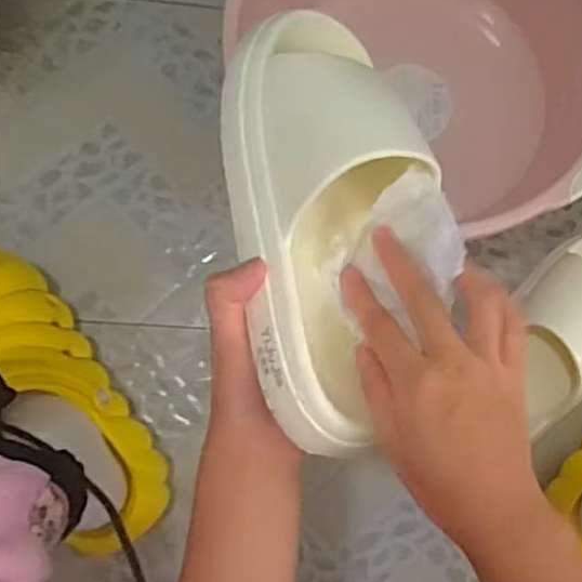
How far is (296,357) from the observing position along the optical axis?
1.211ft

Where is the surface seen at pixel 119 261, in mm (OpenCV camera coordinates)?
(-142, -26, 668)

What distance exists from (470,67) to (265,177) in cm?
34.9

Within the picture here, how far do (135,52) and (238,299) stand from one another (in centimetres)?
39.2

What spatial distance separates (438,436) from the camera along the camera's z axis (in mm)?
341

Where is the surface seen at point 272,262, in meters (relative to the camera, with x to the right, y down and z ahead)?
(-0.007, -0.015, 0.378)

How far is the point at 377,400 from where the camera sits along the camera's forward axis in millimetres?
370

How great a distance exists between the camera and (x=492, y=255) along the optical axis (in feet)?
2.139

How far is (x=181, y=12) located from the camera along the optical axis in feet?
2.257

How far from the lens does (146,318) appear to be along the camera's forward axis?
650 mm

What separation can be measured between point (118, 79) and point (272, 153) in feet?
1.121

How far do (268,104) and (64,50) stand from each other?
0.367 meters

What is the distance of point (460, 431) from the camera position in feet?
1.107

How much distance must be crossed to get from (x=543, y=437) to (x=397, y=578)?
0.585ft

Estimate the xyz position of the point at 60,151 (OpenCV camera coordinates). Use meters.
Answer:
(-0.193, -0.122, 0.678)

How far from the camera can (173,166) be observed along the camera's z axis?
2.184ft

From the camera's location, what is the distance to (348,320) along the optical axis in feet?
1.315
